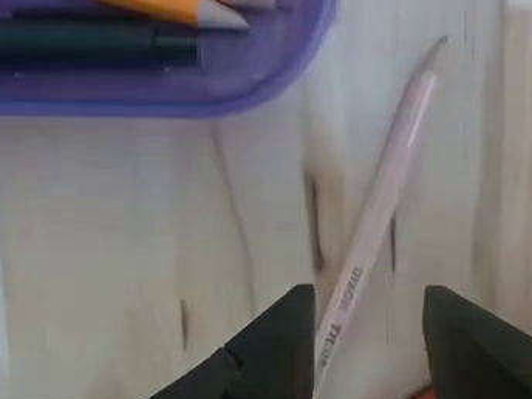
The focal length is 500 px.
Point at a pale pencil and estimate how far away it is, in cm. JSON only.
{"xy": [376, 215], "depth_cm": 13.6}
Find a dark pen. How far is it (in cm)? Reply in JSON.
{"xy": [44, 42], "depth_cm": 11.2}
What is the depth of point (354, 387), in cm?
14.1
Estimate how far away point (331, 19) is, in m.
0.13
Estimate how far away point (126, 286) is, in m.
0.13
